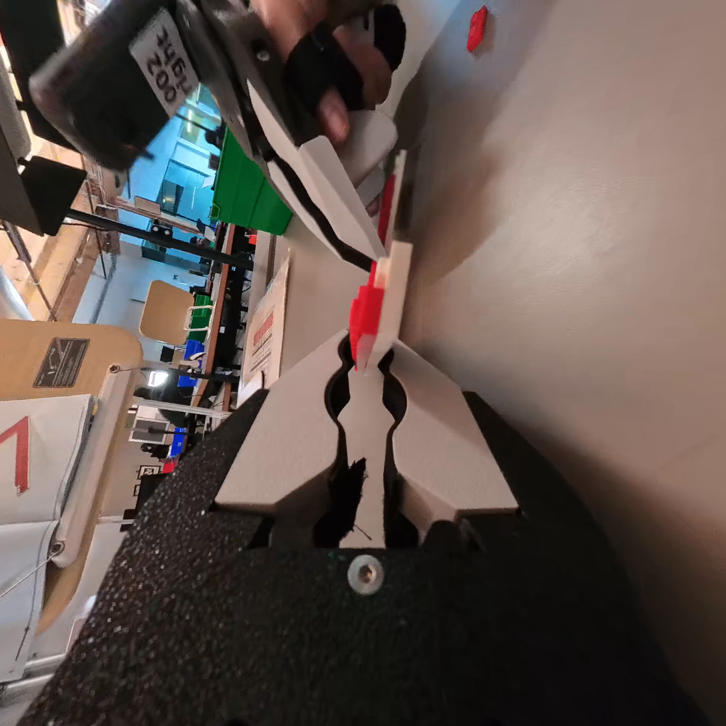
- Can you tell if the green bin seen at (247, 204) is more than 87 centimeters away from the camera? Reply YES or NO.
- NO.
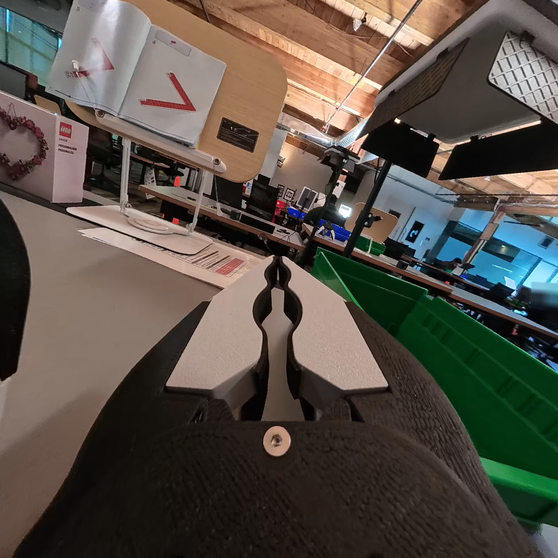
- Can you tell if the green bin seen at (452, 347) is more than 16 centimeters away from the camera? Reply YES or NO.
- YES.
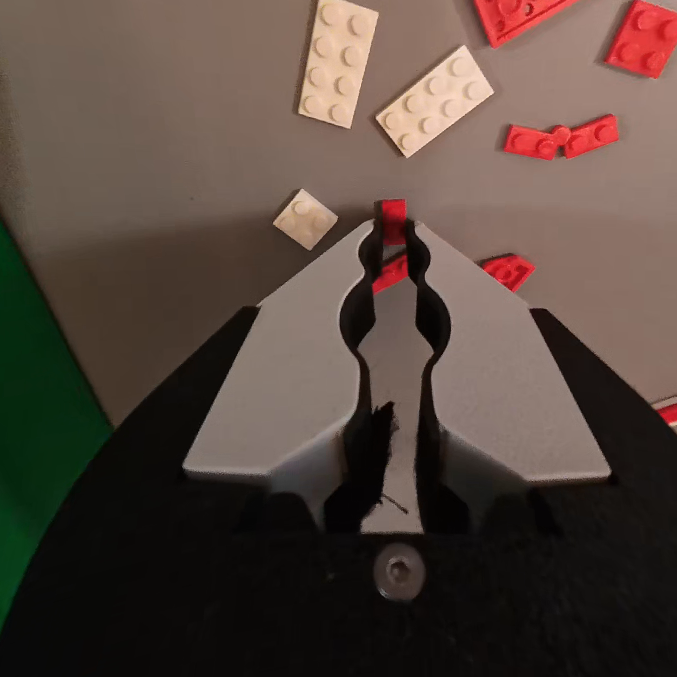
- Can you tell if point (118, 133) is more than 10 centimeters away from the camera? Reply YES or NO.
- YES.
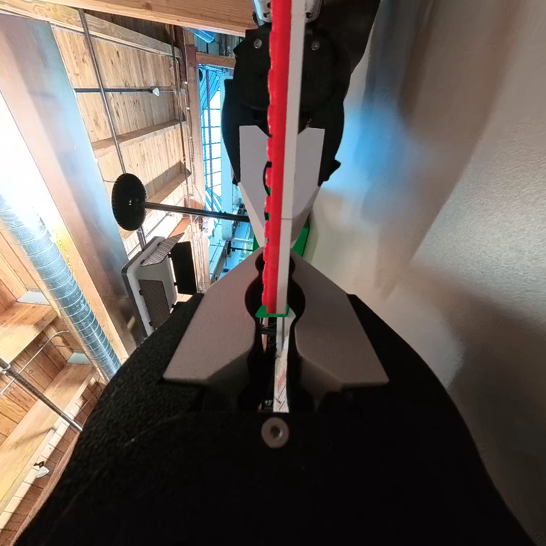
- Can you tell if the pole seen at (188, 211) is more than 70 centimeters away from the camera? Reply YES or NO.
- YES.
